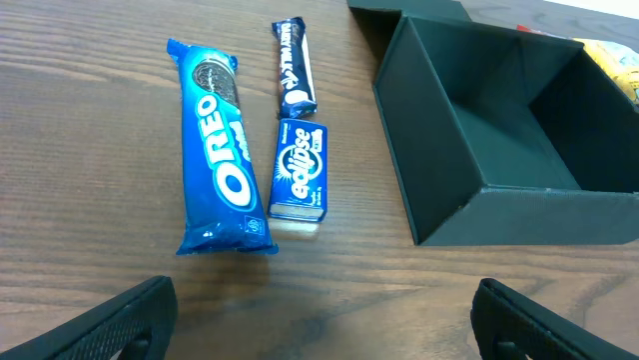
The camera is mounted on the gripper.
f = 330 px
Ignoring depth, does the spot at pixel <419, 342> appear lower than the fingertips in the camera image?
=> yes
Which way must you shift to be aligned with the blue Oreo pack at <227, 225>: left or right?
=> left
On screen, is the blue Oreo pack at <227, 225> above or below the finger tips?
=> above
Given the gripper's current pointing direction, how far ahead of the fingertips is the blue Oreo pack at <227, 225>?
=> 80 millimeters
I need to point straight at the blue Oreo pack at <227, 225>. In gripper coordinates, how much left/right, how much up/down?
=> 52 millimeters left / 29 millimeters down
